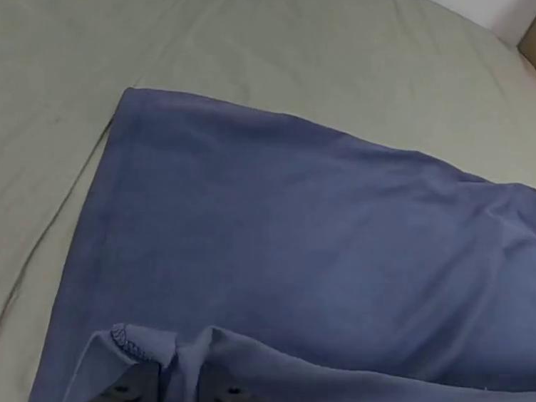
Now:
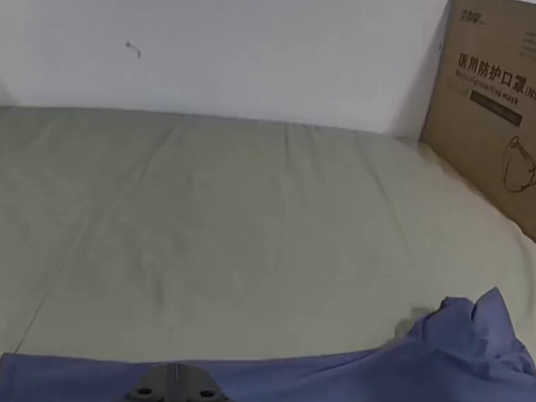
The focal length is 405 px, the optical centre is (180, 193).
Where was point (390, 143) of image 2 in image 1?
[491, 40]
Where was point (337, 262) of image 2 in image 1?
[476, 158]
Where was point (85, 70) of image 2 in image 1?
out of view
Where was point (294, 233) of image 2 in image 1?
[427, 106]
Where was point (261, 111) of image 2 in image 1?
out of view
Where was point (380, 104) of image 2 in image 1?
out of view
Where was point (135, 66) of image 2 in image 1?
out of view
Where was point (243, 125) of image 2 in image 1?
out of view
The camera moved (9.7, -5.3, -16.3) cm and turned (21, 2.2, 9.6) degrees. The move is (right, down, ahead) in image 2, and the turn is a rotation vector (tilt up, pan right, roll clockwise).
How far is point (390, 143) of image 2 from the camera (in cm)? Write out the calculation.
In image 1: (491, 40)
Lens distortion: too large to triangulate
Depth by eye ≈ 107.3 cm
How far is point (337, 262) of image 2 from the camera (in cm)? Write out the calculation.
In image 1: (476, 158)
Lens distortion: too large to triangulate
Depth by eye ≈ 56.0 cm
